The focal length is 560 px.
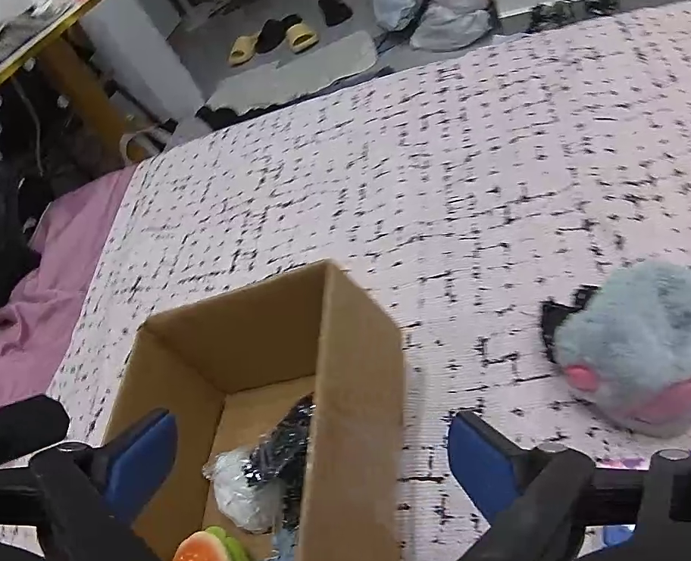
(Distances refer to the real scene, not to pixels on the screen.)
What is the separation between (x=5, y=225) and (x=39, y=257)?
82 millimetres

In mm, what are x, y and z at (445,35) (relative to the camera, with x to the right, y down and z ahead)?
(288, -689, 1478)

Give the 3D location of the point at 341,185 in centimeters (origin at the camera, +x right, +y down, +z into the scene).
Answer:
(-0.4, -9.1, 53.7)

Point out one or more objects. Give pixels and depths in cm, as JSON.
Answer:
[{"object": "fluffy grey-and-pink plush toy", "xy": [645, 354], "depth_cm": 23.3}]

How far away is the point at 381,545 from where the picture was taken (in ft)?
0.81

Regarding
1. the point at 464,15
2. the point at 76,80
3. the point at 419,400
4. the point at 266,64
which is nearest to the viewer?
the point at 419,400

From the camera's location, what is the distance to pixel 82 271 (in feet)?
2.24

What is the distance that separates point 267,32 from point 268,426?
2.03 m

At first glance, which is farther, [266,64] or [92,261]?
[266,64]

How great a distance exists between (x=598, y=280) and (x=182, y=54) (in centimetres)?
269.4

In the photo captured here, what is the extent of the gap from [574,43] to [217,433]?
1.628ft

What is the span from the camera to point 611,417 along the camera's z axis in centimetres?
26.3

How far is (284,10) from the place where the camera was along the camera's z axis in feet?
7.66

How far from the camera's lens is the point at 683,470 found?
7.9cm

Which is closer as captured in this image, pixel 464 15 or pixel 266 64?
pixel 464 15

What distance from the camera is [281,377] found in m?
0.38

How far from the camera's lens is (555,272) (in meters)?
0.36

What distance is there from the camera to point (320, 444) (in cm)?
22.9
